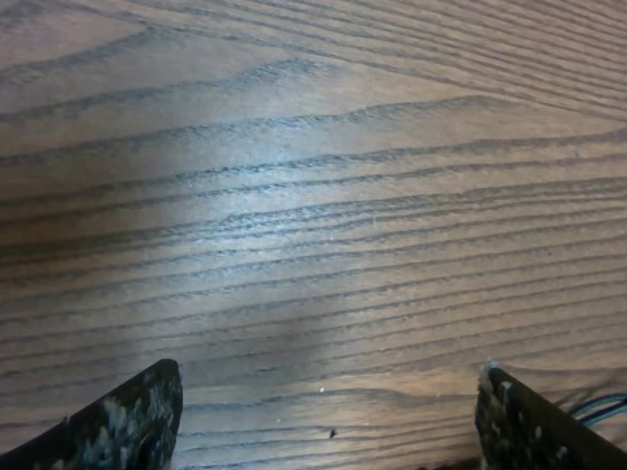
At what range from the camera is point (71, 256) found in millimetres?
134

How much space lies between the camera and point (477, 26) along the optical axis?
0.176 m

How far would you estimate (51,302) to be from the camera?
13.3 cm

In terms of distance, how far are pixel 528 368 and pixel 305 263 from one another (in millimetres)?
126

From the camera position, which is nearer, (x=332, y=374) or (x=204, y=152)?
(x=204, y=152)

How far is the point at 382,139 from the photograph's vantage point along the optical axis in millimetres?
165

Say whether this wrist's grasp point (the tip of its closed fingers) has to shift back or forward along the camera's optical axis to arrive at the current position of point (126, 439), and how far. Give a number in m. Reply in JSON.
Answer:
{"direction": "back", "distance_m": 0.021}

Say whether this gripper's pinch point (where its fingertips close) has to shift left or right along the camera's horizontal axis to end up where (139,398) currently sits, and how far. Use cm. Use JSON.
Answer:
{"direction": "left", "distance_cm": 3.6}

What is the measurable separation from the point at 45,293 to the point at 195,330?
0.046 metres

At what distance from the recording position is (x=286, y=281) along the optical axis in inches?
6.15

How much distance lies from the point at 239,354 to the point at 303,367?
25 millimetres

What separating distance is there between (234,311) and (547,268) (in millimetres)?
149

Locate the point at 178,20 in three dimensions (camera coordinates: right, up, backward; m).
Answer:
(-0.044, 0.070, -0.139)

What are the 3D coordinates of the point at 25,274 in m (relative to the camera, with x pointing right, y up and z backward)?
(-0.086, -0.012, -0.130)

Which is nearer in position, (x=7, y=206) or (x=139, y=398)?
(x=139, y=398)

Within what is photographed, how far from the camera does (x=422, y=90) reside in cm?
17.0

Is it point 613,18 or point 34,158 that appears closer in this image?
point 34,158

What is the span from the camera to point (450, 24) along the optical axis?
172mm

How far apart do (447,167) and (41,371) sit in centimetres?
16.2

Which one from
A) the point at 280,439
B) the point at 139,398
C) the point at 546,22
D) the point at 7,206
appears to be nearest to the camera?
the point at 139,398

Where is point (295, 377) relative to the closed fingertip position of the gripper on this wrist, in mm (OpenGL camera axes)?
(-11, -20, -65)

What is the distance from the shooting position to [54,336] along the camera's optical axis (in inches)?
5.25

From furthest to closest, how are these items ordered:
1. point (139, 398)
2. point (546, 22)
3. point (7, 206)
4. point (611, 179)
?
point (611, 179) > point (546, 22) > point (7, 206) > point (139, 398)

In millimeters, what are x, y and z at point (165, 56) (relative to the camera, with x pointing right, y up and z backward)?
(-47, 57, -139)

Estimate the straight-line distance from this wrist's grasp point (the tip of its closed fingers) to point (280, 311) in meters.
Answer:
0.063

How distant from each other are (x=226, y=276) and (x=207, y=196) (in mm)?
28

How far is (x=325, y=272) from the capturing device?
6.34 inches
